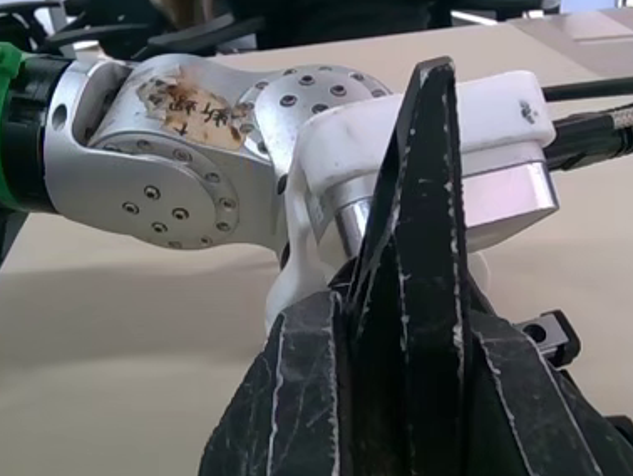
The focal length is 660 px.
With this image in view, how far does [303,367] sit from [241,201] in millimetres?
151

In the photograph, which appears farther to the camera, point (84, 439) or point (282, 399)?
point (84, 439)

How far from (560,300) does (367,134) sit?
0.153 meters

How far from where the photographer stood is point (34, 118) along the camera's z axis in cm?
21.1

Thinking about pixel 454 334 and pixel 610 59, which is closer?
pixel 454 334

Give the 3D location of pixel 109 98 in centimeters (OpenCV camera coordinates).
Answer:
(-6.9, -4.7, 22.5)

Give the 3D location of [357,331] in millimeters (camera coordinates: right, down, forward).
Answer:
(5, 11, 81)

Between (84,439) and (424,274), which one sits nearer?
(424,274)

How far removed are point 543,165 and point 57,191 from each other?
158mm

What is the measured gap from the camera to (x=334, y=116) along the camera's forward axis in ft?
0.429

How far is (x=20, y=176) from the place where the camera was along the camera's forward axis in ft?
0.714

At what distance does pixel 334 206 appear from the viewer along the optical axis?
13.0cm

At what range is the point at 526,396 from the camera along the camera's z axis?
0.217 ft

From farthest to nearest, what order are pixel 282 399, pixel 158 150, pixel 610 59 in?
pixel 610 59, pixel 158 150, pixel 282 399

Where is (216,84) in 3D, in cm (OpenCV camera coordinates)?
(-3.3, -5.1, 22.2)

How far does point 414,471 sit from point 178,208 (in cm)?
16.1

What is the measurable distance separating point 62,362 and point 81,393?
0.066 ft

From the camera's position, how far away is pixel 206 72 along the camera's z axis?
22.5 centimetres

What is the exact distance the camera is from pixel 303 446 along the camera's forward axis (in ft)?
0.198

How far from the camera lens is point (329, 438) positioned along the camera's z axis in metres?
0.061

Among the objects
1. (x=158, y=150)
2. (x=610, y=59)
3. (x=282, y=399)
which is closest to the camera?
(x=282, y=399)

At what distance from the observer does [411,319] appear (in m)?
0.074

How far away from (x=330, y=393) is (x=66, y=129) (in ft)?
0.557
